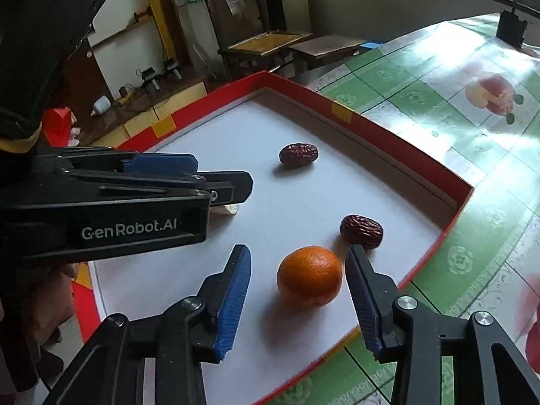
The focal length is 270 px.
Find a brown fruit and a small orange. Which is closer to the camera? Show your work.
Brown fruit: pixel (359, 230), depth ≈ 15.7 cm
Small orange: pixel (309, 275), depth ≈ 11.7 cm
Comparison: 11.7 < 15.7
Answer: small orange
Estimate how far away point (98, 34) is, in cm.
120.8
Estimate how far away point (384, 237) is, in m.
0.170
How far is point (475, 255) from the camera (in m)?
0.154
